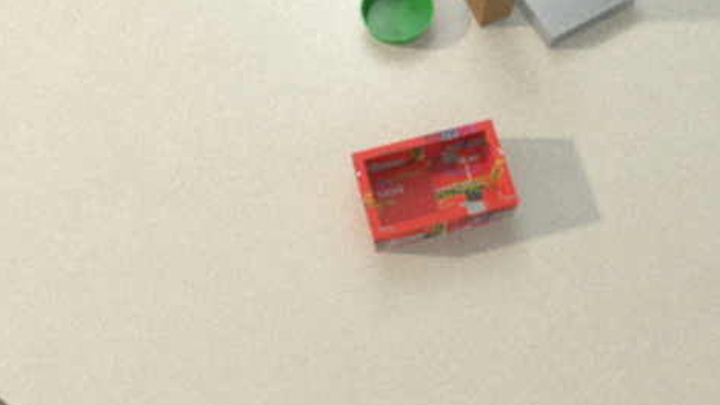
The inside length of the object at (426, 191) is 4 inches.
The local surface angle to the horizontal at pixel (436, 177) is 0 deg.
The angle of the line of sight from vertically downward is 19 deg.
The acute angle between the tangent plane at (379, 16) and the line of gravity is 90 deg.
